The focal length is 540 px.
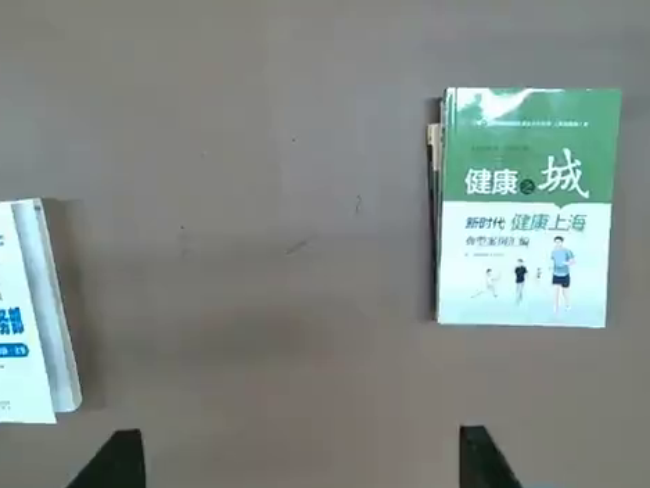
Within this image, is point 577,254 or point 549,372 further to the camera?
point 549,372

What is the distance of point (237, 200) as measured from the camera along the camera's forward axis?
0.587 m

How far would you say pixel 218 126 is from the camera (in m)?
0.578

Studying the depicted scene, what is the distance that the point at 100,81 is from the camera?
0.577 meters

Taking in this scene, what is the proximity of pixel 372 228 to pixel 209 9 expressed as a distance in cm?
28.8

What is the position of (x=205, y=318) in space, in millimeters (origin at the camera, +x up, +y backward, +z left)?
(-83, -605, 133)

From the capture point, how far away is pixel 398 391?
606mm

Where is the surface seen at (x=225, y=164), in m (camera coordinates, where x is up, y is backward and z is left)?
(0.086, -0.583, 0.108)

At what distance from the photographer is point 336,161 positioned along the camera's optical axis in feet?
1.894

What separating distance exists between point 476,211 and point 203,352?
337 mm

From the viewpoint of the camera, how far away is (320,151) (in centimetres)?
57.7

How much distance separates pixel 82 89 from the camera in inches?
22.78

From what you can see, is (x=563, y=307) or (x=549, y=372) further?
(x=549, y=372)

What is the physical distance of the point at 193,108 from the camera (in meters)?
0.577

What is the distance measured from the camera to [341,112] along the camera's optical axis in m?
0.571

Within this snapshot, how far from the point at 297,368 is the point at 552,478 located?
1.056 feet

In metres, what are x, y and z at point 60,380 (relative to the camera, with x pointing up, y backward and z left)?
(-0.151, -0.595, 0.292)

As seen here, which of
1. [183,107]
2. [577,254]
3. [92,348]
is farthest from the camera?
[92,348]

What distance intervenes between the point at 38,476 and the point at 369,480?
1.280 feet

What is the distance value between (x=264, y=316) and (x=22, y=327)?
0.254 metres

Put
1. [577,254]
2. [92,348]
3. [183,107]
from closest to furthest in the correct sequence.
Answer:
1. [577,254]
2. [183,107]
3. [92,348]

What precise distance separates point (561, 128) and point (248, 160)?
12.71 inches
